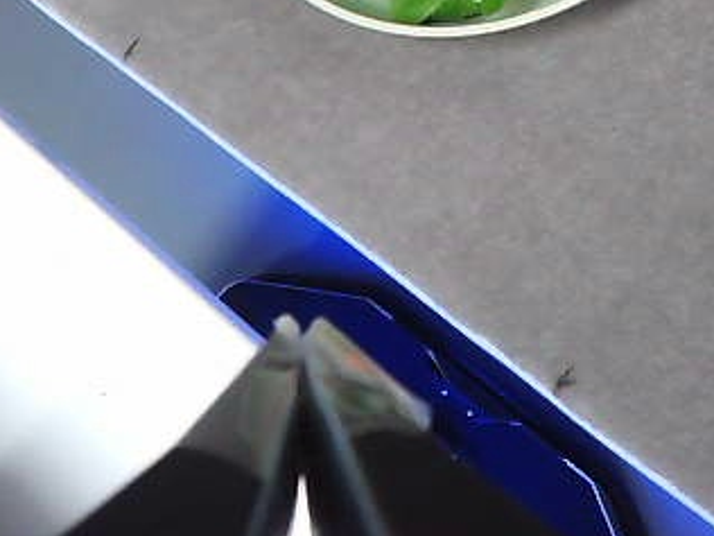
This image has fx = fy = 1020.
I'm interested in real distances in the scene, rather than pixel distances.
distance between point (493, 30) and point (654, 161): 71 mm.
distance between point (394, 514) and point (229, 134): 326 mm.
distance between point (89, 408) and point (220, 471): 321 mm.
point (220, 471) range from camera: 94 mm.
